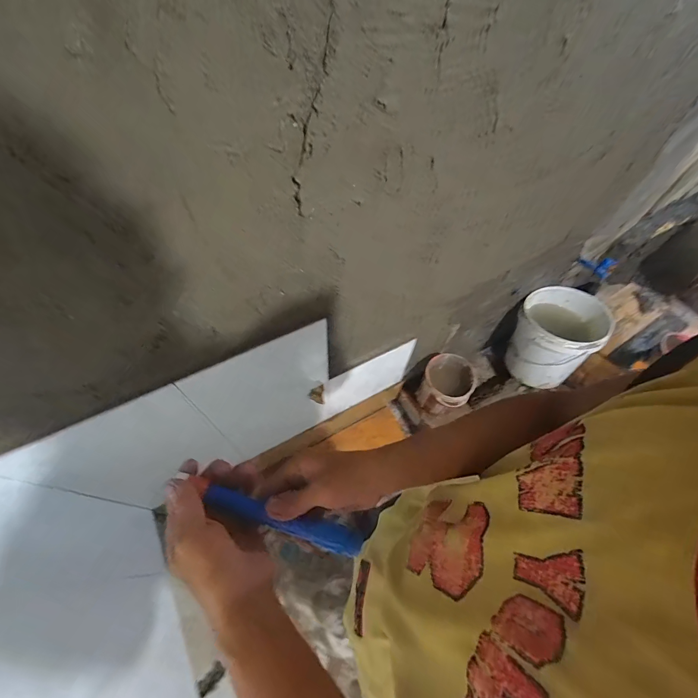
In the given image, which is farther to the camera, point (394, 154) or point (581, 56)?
point (581, 56)

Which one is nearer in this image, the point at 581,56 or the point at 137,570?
the point at 581,56

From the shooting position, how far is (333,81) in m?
0.368

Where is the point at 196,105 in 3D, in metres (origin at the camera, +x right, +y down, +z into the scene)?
(-0.146, -0.233, 0.327)

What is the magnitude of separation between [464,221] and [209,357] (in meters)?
0.612

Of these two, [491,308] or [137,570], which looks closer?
[137,570]

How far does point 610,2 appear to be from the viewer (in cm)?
47.0

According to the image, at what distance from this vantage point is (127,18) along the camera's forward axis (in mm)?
264

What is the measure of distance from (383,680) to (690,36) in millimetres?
1155

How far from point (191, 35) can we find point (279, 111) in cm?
9.8

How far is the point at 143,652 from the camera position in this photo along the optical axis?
26.28 inches

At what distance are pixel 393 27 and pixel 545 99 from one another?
34.2 centimetres

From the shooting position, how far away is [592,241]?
47.41 inches

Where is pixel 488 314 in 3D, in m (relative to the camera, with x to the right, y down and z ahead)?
(0.525, -0.129, 1.280)

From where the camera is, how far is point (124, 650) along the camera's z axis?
2.126 ft

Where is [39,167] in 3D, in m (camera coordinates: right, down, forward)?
(-0.277, -0.163, 0.306)

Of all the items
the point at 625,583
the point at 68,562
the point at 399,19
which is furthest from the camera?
the point at 68,562

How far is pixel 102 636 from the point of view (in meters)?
0.637

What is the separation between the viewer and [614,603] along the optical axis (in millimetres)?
170

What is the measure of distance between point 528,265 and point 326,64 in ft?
3.283

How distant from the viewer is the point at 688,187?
1317mm

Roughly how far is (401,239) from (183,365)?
471mm

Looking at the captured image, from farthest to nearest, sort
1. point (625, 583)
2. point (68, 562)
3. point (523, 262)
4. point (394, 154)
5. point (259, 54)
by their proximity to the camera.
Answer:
point (523, 262)
point (68, 562)
point (394, 154)
point (259, 54)
point (625, 583)
